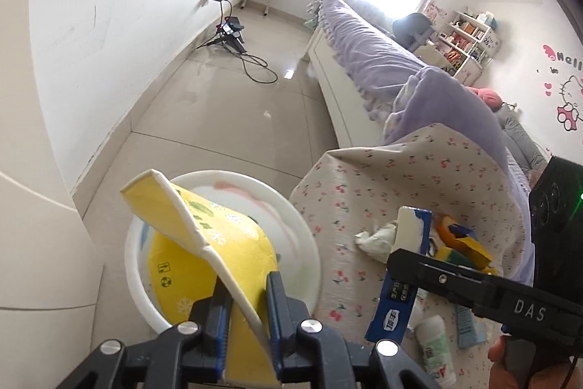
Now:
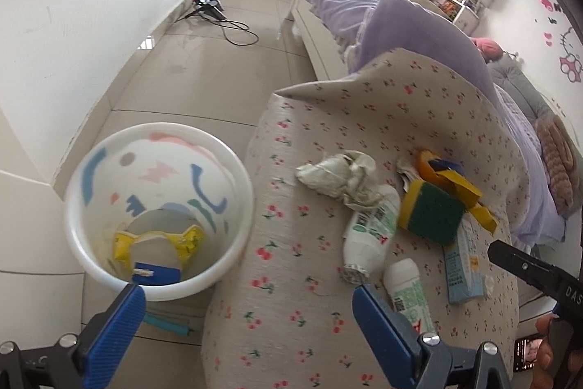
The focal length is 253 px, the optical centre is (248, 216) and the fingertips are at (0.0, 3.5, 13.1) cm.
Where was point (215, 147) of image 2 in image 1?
[279, 204]
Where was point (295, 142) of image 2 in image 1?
[351, 208]
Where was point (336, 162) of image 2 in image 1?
[389, 232]
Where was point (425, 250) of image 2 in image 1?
[443, 305]
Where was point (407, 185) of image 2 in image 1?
[432, 249]
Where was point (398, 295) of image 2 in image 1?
[429, 345]
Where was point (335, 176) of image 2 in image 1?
[389, 246]
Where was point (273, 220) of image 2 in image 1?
[340, 284]
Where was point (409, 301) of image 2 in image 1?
[438, 349]
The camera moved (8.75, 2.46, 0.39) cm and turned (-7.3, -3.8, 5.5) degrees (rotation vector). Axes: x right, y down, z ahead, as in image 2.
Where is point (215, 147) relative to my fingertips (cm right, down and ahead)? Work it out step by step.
Same point in image 1: (279, 204)
Lens distortion: small
With the camera's turn undone = (279, 204) rotated by (7.3, 3.8, -5.5) degrees = (294, 167)
Disparity in x = 294 - 215 = 79 px
Pixels from centre = 294 - 248 = 46 px
Depth = (focal length · move right - pixels from centre · move ahead) / disparity = (253 · 8.75 - 46 · 0.39) / 79 = (2213.75 - 17.94) / 79 = 2195.81 / 79 = 27.8 cm
Right of the camera ≈ -3.8 cm
Down from the camera ≈ -7.8 cm
Offset = (right, down, depth) - fingertips = (-3.8, -7.8, 27.8) - (0.0, 3.5, 13.1) = (-3.8, -11.3, 14.7) cm
Between the fingers? no
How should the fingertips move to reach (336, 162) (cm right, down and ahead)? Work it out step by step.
Same point in image 1: (389, 232)
Lens distortion: too large to triangulate
Depth ≈ 23.2 cm
Right of the camera ≈ 8.6 cm
Down from the camera ≈ -5.3 cm
Offset = (right, down, depth) - fingertips = (8.6, -5.3, 23.2) - (0.0, 3.5, 13.1) = (8.6, -8.8, 10.1) cm
Between the fingers? no
